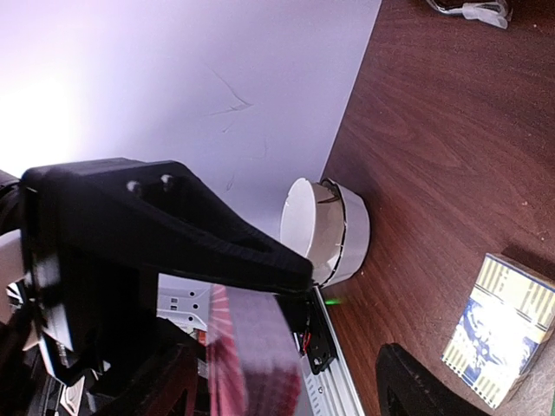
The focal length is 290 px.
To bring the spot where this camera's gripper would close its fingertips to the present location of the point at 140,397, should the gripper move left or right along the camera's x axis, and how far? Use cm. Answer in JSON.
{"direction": "left", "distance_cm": 3.8}

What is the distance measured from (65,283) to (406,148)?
31.3cm

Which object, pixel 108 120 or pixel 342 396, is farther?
pixel 108 120

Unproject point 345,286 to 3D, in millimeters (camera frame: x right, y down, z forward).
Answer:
(85, 108, 379)

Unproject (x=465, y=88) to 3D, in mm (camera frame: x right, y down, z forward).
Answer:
(165, -105, 215)

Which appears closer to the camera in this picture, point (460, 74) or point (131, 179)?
point (131, 179)

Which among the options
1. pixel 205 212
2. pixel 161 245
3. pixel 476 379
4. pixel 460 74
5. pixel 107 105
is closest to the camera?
pixel 161 245

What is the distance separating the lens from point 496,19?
6.42 inches

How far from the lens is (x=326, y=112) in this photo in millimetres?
486

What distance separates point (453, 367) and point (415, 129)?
230 mm

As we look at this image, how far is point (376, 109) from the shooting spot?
0.36 metres

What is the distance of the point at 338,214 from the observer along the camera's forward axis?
0.33m

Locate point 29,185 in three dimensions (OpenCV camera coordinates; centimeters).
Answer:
(-8.3, -0.7, 7.2)

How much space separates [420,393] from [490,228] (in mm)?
178

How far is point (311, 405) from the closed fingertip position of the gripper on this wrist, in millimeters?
398

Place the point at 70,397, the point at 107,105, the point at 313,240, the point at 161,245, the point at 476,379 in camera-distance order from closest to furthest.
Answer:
the point at 161,245
the point at 476,379
the point at 313,240
the point at 107,105
the point at 70,397

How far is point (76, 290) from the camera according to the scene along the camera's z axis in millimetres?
82

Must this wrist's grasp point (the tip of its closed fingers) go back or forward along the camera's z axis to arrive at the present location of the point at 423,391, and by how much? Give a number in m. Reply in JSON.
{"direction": "back", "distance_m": 0.032}

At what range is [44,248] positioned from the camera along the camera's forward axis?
2.85 inches

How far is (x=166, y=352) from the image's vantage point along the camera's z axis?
4.90 inches

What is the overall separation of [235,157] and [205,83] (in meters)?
0.14

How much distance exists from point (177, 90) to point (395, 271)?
1.372 ft

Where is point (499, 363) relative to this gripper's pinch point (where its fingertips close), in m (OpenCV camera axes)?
(0.139, 0.048, 0.043)

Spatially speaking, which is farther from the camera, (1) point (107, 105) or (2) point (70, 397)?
(2) point (70, 397)

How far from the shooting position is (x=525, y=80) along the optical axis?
0.15 m

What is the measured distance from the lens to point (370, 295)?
1.053 ft

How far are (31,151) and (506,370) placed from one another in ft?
2.45
